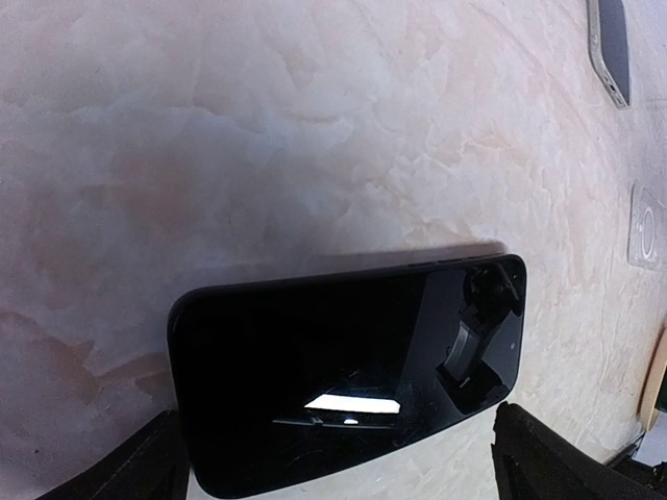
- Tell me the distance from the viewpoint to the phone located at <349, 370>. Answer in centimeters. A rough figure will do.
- 11 cm.
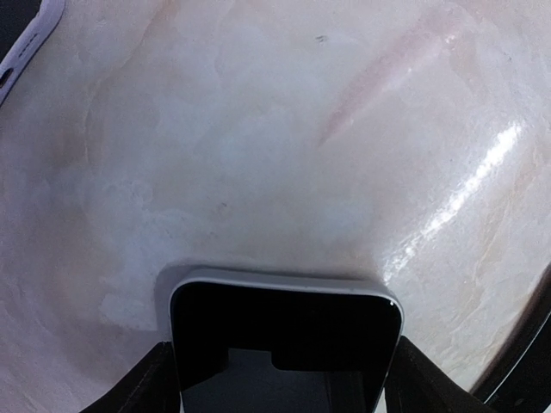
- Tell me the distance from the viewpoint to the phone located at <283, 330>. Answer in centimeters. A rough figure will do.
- 8 cm.
